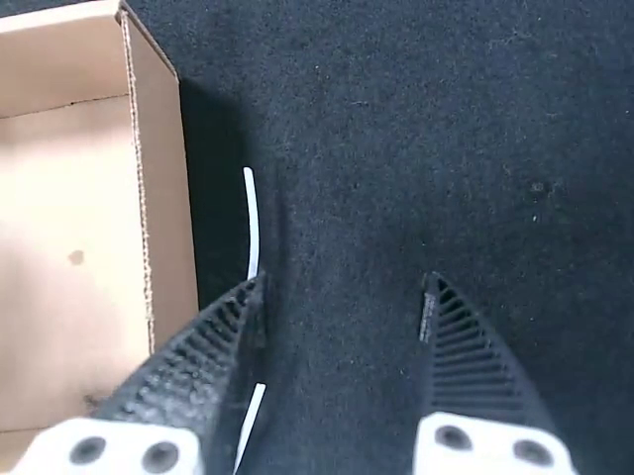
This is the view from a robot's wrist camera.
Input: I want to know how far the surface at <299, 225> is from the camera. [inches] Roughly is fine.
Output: roughly 7 inches
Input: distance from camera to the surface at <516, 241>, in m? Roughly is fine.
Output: roughly 0.17 meters
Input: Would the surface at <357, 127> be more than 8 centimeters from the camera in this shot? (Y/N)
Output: Y
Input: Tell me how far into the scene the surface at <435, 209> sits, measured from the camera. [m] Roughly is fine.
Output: roughly 0.18 meters
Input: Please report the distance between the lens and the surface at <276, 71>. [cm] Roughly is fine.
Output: roughly 19 centimeters
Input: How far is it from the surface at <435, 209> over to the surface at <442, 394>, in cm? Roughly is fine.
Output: roughly 10 centimeters
